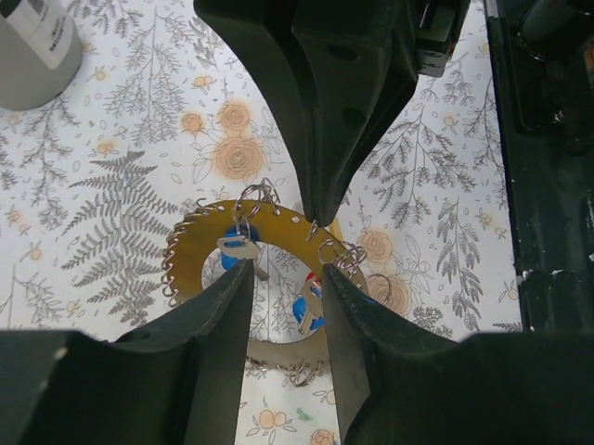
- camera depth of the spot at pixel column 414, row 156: 32 cm.
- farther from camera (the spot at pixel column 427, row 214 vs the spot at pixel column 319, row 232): The spot at pixel column 427, row 214.
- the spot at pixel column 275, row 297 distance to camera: 29 cm.
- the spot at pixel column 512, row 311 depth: 29 cm.
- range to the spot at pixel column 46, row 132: 33 cm.
